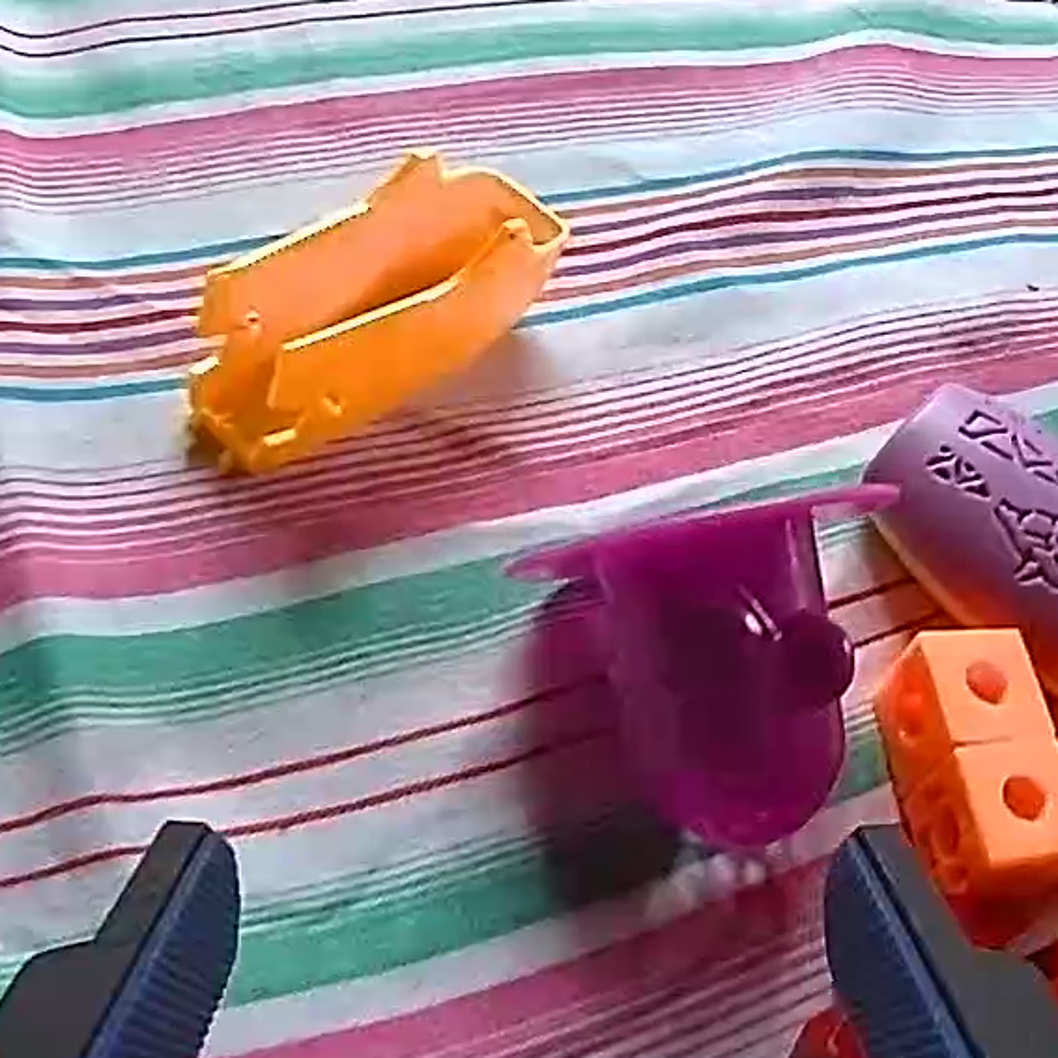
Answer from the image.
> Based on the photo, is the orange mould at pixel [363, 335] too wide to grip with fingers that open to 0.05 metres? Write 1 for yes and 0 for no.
0
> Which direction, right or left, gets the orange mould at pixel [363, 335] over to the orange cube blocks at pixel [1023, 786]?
right
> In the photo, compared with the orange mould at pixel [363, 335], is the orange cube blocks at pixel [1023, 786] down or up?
down
